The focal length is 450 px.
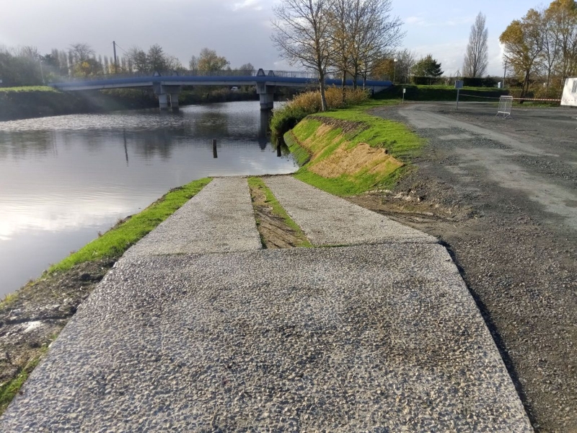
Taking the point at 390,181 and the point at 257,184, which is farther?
the point at 257,184

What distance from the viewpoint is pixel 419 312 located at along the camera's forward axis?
212 inches

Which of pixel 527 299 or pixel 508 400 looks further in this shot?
pixel 527 299

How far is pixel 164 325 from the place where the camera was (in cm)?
527

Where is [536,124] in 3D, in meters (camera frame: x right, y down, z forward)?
(12.51, -4.63, 22.66)

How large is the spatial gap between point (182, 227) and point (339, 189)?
25.6ft

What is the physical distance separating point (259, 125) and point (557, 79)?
30851mm

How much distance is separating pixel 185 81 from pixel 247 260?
242ft

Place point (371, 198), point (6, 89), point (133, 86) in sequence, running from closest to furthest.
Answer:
1. point (371, 198)
2. point (6, 89)
3. point (133, 86)

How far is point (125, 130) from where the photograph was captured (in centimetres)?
4572

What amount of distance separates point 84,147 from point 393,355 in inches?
1314

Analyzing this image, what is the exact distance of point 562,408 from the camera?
393cm

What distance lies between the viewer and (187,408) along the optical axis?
12.8 feet

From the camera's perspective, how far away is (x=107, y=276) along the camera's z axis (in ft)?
22.4

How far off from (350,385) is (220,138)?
3769 cm

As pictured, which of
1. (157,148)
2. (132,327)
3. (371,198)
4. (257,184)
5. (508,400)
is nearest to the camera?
(508,400)

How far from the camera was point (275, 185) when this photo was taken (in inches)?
749

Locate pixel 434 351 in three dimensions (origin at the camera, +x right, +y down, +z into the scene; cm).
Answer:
(151, 140, 464)

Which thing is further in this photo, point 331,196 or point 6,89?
point 6,89

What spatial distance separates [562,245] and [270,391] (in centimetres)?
568

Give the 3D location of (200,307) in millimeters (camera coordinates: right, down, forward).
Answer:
(-1103, 1148, 5664)

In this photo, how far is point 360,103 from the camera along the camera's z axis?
139 feet

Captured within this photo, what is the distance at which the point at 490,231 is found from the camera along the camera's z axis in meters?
8.15
